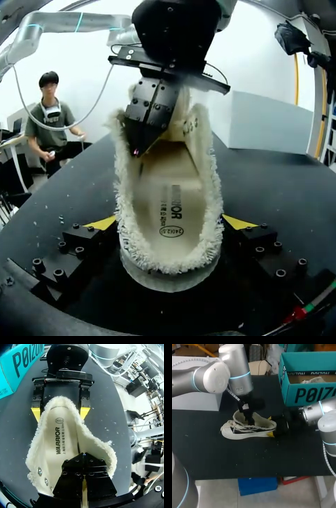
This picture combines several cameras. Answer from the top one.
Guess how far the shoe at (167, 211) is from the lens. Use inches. 4.6 in or so.
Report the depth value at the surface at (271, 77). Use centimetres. Looks like 118.0 cm.
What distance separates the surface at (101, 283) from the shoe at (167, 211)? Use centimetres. About 8.1 cm, straight-line.
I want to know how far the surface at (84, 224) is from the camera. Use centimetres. The depth is 12.6 cm.
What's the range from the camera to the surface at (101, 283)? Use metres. That's 0.075 m.
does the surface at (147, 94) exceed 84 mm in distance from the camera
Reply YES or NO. YES
